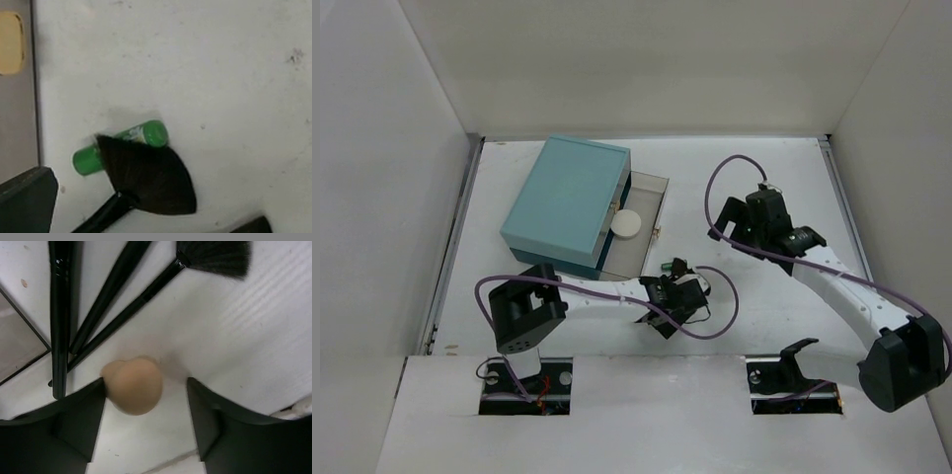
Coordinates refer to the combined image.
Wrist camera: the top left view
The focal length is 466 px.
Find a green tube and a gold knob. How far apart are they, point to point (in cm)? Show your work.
Green tube: pixel (155, 134), depth ~ 28.7 cm
Gold knob: pixel (5, 41), depth ~ 28.1 cm
Gap in the image plane ~ 10.7 cm
Depth gap = 28.7 - 28.1 = 0.6 cm
Distance = sqrt(gap in the image plane**2 + depth gap**2) = sqrt(10.7**2 + 0.6**2) = 10.7 cm
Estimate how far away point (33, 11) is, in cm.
32.1
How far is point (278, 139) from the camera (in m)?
0.267
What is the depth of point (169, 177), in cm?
29.3
